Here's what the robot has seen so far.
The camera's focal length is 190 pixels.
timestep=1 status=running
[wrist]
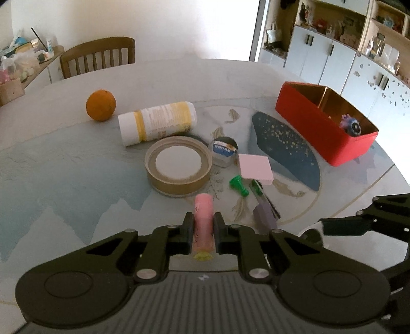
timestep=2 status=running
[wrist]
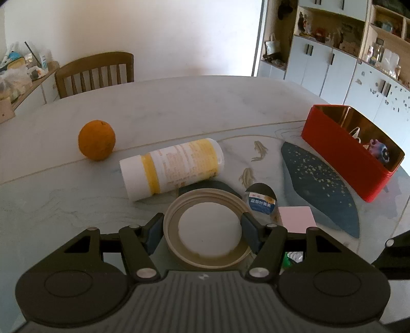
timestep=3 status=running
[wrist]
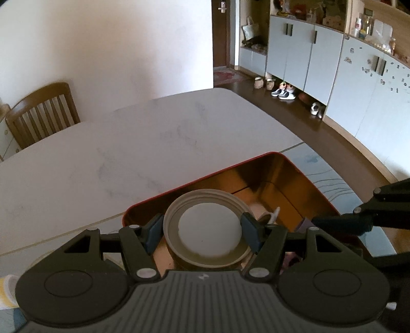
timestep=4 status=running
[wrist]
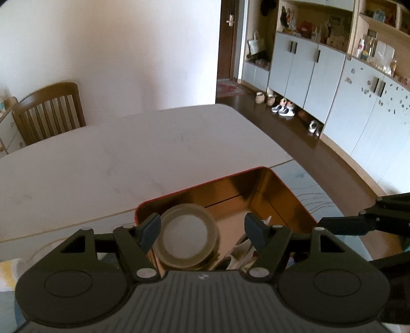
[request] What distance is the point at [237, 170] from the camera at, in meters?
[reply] 0.333 metres
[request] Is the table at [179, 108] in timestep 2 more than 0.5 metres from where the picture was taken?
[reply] No
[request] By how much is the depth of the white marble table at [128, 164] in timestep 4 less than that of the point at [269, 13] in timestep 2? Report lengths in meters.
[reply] 1.734 metres
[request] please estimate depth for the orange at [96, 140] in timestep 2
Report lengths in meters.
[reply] 0.212 metres
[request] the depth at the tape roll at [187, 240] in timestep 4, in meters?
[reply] 0.199 metres
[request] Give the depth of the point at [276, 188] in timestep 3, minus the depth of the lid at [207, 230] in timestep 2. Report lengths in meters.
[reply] 0.090 metres
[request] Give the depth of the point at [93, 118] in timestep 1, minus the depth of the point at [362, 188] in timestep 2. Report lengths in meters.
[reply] 0.061 metres
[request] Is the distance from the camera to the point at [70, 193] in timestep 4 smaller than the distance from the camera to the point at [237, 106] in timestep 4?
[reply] Yes
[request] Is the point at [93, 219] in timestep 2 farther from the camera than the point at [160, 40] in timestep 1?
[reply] No
